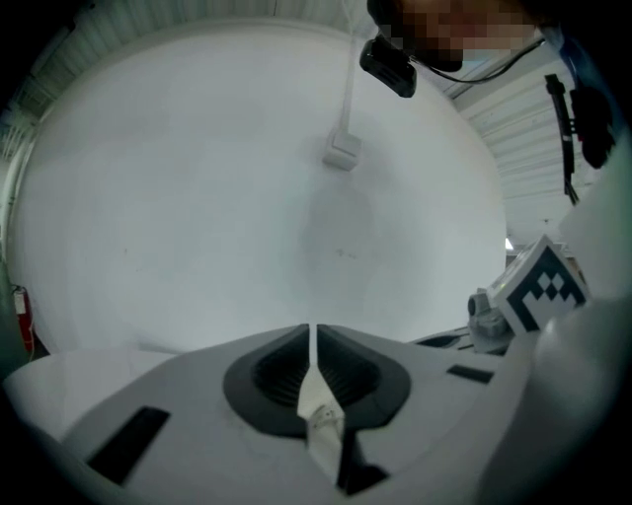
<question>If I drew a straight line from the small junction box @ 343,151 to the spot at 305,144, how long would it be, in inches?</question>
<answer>4.0 inches</answer>
